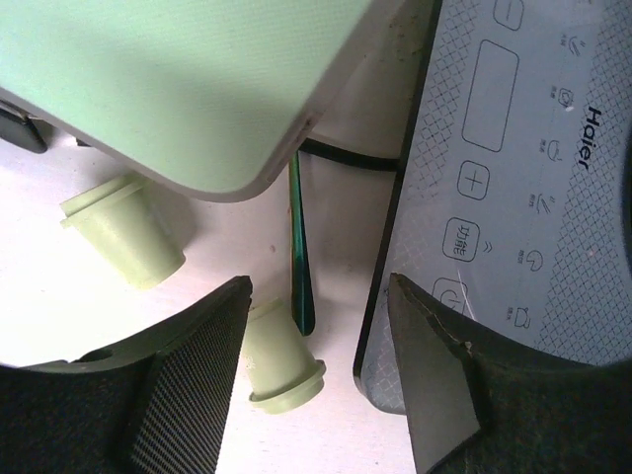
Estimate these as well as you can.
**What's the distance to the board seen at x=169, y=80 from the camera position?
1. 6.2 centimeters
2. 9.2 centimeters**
2

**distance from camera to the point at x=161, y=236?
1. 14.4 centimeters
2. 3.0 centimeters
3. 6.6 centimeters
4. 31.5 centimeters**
1

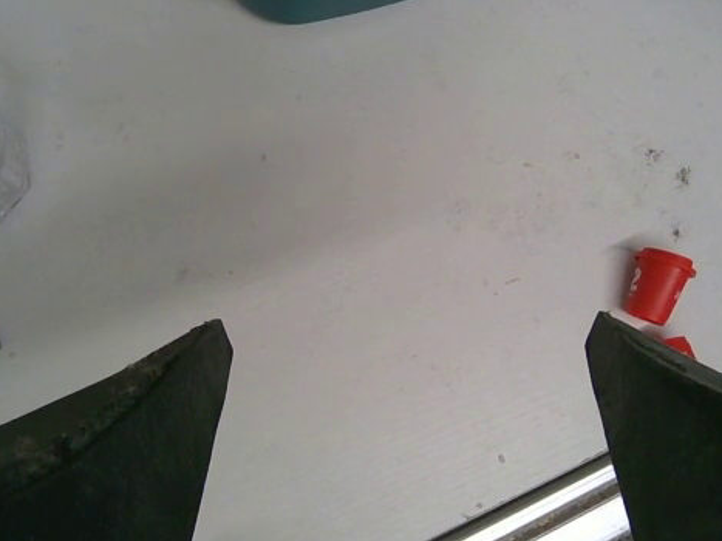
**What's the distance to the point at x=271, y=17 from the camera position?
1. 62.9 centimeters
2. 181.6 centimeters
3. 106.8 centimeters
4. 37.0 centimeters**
4

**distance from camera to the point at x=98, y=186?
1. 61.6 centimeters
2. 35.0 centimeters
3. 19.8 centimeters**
2

